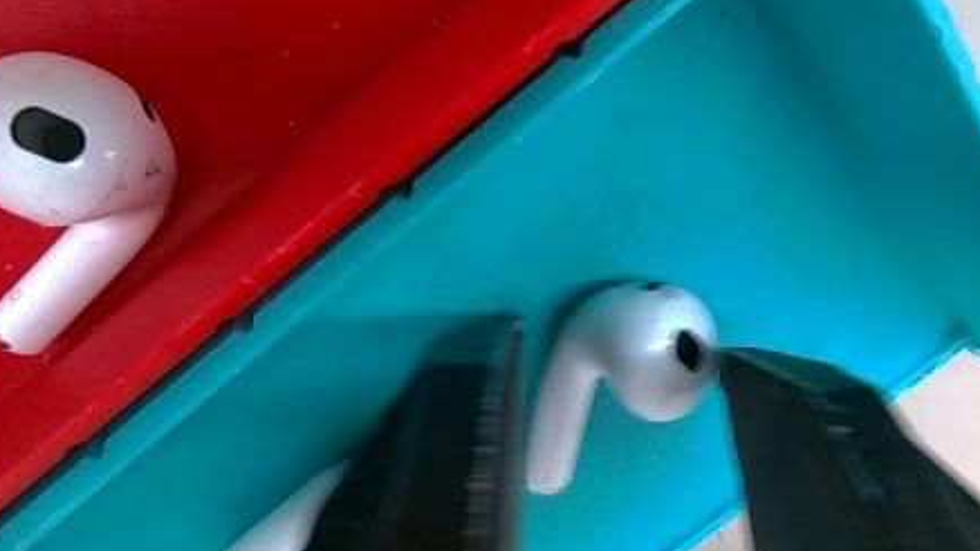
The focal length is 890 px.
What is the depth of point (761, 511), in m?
0.088
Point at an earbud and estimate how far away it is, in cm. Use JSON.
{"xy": [61, 142], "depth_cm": 8.0}
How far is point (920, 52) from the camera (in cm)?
7.5
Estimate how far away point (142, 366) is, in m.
0.074
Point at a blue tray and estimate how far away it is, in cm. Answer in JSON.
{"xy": [772, 137], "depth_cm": 10.3}
